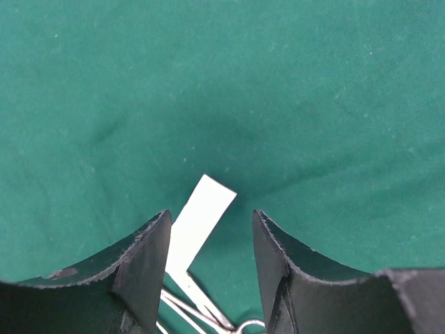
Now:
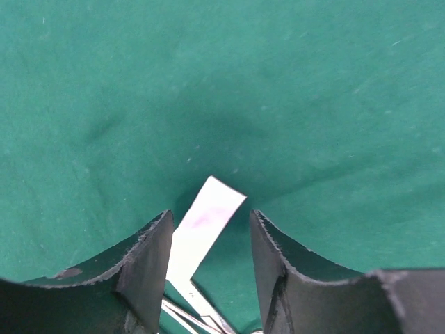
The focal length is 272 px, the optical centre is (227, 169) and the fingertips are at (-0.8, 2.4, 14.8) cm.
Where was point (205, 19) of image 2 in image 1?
[199, 33]
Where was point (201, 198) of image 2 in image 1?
[196, 195]
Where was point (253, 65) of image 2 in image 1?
[242, 73]
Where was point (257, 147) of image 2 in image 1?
[247, 148]
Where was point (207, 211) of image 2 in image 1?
[202, 207]
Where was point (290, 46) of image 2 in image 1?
[275, 57]
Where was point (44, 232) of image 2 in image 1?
[53, 226]
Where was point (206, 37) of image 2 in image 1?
[199, 49]
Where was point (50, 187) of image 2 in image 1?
[59, 185]
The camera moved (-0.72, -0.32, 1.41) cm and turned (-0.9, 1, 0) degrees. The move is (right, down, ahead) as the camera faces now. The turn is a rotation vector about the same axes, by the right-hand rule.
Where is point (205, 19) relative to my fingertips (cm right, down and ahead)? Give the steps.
In image 1: (199, 33)
Lens distortion: small
Without the rotation = (199, 33) rotated by (0.9, -1, 0) degrees = (194, 27)
Parallax in x = 194 - 205 = -11 px
Pixels from centre = 194 - 227 = -33 px
Depth = (focal length * move right - pixels from centre * move ahead) / parallax = (272 * (-0.72) - (-33) * 1.41) / (-11) = (-195.84 - (-46.53)) / (-11) = -149.31 / (-11) = 13.6 cm
Right of the camera = (x - centre x) * depth / focal length = (205 - 227) * 13.6 / 272 = -1.1 cm
Down from the camera = (y - centre y) * depth / focal length = (19 - 169) * 13.6 / 272 = -7.5 cm
Offset = (right, down, depth) - fingertips = (-1.1, -7.5, 13.6) - (-0.8, 2.4, 14.8) = (-0.3, -9.9, -1.2) cm
Between the fingers? no
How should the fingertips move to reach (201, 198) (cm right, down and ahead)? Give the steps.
In image 1: (196, 195)
Lens distortion: small
Without the rotation = (196, 195) rotated by (0.9, -1, 0) degrees = (191, 191)
Parallax in x = 191 - 201 = -10 px
Pixels from centre = 191 - 227 = -36 px
Depth = (focal length * move right - pixels from centre * move ahead) / parallax = (272 * (-0.72) - (-36) * 1.41) / (-10) = (-195.84 - (-50.76)) / (-10) = -145.08 / (-10) = 14.5 cm
Right of the camera = (x - centre x) * depth / focal length = (201 - 227) * 14.5 / 272 = -1.4 cm
Down from the camera = (y - centre y) * depth / focal length = (198 - 169) * 14.5 / 272 = 1.5 cm
Offset = (right, down, depth) - fingertips = (-1.4, 1.5, 14.5) - (-0.8, 2.4, 14.8) = (-0.6, -0.9, -0.3) cm
Between the fingers? yes
